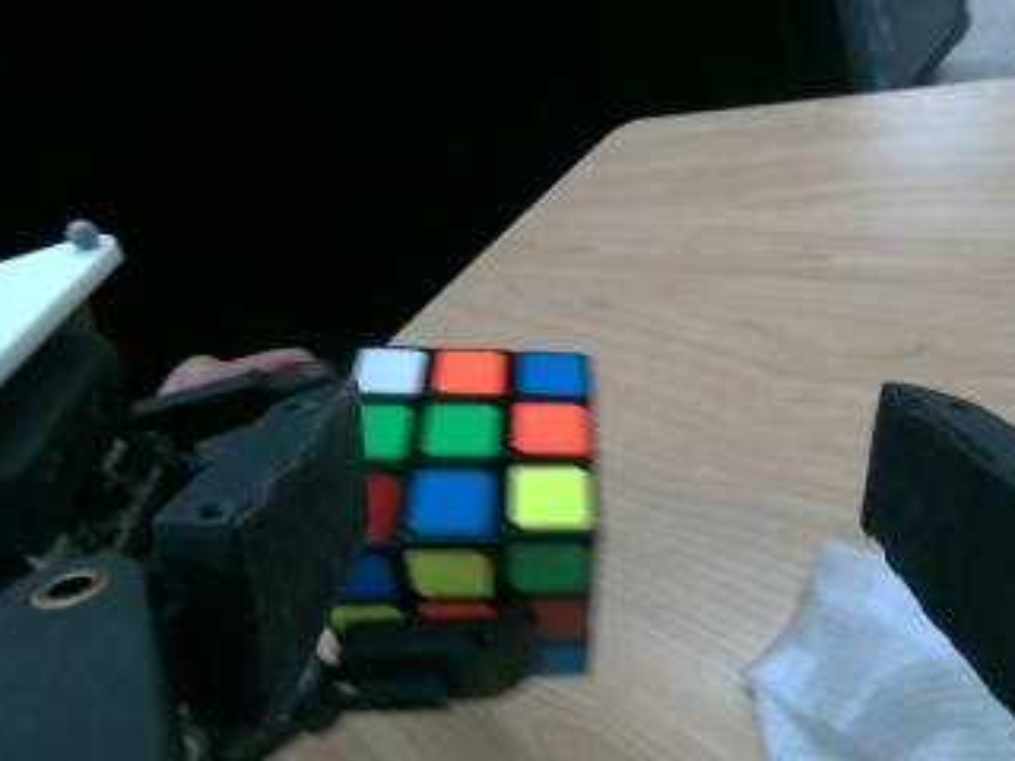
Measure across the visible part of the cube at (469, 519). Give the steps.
Real span ≈ 6.0 cm
Endpoints: (463, 617), (481, 351)
Apparent span = sqrt((481 - 463)^2 + (617 - 351)^2) = 267 px
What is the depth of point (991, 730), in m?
0.193
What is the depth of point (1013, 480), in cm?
7.1
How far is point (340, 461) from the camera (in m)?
0.086
